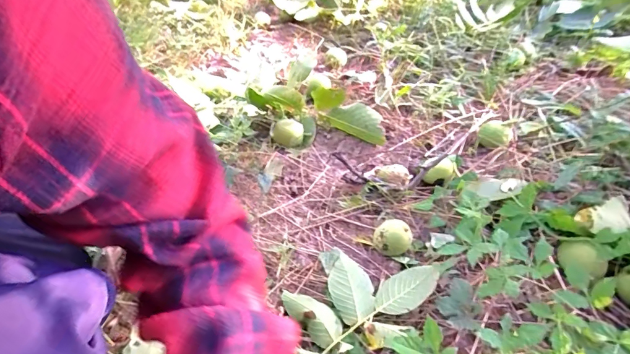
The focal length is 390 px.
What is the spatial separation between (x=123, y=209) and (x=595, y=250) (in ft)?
1.66

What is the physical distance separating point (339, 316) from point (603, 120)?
1.752 ft

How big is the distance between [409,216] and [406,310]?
0.562 feet

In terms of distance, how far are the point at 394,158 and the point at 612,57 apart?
553mm

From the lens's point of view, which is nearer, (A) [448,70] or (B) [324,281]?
(B) [324,281]

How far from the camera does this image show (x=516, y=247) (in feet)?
1.45

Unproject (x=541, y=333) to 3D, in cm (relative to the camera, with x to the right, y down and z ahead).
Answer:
(22.5, 15.5, 39.1)

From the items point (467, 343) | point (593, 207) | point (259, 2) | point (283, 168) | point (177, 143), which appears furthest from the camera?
point (259, 2)

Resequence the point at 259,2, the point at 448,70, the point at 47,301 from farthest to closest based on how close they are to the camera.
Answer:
the point at 259,2 > the point at 448,70 > the point at 47,301

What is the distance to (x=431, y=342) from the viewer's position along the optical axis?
374 mm

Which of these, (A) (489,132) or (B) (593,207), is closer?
(B) (593,207)

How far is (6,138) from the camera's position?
5.34 inches

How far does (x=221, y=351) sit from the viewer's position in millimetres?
228

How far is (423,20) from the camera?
3.290 feet

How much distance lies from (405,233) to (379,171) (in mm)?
136

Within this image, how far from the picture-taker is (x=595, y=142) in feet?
2.09

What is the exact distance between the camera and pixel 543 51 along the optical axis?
3.068ft

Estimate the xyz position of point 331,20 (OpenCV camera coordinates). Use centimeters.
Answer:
(4.4, -42.3, 106.4)

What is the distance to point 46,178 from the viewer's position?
0.563 ft

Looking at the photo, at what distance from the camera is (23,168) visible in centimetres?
16.6

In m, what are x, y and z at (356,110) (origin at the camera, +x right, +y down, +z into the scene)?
(0.077, -0.122, 0.724)

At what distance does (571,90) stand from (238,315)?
82.8cm

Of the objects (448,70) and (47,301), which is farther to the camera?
(448,70)
